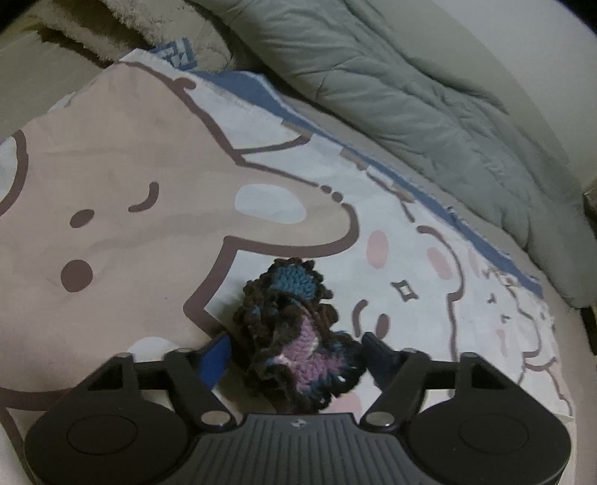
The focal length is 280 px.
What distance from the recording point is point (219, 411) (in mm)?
65

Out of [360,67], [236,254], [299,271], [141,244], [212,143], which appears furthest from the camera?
[360,67]

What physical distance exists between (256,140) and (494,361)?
40.4cm

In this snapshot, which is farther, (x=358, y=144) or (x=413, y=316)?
(x=358, y=144)

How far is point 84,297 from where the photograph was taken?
13.9cm

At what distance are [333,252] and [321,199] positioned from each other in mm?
61

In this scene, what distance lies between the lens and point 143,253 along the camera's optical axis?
0.174m

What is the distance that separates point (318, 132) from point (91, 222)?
11.32 inches

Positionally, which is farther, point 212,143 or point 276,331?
point 212,143

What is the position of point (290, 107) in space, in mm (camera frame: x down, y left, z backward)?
(-231, 11, -341)

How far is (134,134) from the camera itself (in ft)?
0.686

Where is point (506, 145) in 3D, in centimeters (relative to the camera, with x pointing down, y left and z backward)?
(-41.1, -67.0, -63.8)

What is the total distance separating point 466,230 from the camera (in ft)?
1.436

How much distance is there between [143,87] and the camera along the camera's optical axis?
218mm

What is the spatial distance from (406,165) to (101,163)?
19.46 inches

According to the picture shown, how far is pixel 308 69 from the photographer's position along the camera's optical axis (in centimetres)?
37.3

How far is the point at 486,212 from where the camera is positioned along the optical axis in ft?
1.780

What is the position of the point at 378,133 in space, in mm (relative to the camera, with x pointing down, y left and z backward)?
(-258, -147, -454)

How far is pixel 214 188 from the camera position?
0.751ft

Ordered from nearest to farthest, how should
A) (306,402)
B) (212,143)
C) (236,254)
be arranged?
(306,402) → (236,254) → (212,143)

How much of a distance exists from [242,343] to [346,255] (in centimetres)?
12.9

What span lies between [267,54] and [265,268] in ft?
1.269

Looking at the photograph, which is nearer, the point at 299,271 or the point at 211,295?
the point at 299,271
